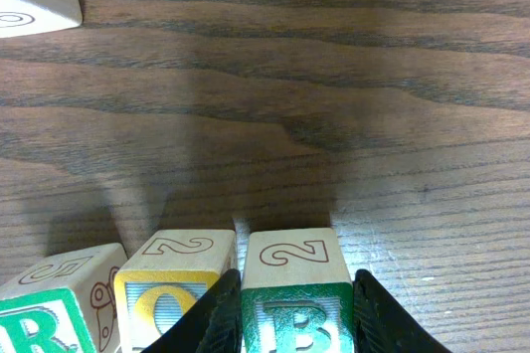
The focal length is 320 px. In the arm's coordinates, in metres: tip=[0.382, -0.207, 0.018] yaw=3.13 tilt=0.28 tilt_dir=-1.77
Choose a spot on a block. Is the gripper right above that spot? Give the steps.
Block: at (295, 282)
Spot straight below the gripper: (289, 288)
Gap right in the picture ≈ 0.001 m
Gap up in the picture ≈ 0.009 m
Picture right, in the arm's axes = (cos(yaw), sin(yaw)) = (cos(3.13), sin(3.13)) = (-1.000, 0.012)
Picture up, in the arm's axes = (-sin(yaw), cos(yaw)) = (-0.012, -1.000)
Move = gap right × picture right + gap up × picture up = 0.001 × (-1.000, 0.012) + 0.009 × (-0.012, -1.000) = (-0.001, -0.009) m
Goal = tip + move = (0.382, -0.207) + (-0.001, -0.009) = (0.381, -0.216) m
Length of the move = √((-0.001)² + (-0.009)²) = 0.009 m
Lined up (within 0.02 m)? 0.009 < 0.02, so yes
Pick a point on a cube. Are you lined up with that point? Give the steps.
Cube: at (181, 262)
Spot straight below the gripper: (289, 288)
Gap right in the picture ≈ -0.031 m
Gap up in the picture ≈ 0.008 m
Picture right, in the arm's axes = (cos(yaw), sin(yaw)) = (cos(3.13), sin(3.13)) = (-1.000, 0.012)
Picture up, in the arm's axes = (-sin(yaw), cos(yaw)) = (-0.012, -1.000)
Move = gap right × picture right + gap up × picture up = -0.031 × (-1.000, 0.012) + 0.008 × (-0.012, -1.000) = (0.031, -0.008) m
Goal = tip + move = (0.382, -0.207) + (0.031, -0.008) = (0.413, -0.215) m
Length of the move = √(0.031² + (-0.008)²) = 0.032 m
Lined up (within 0.02 m)? 0.032 ≥ 0.02, so no
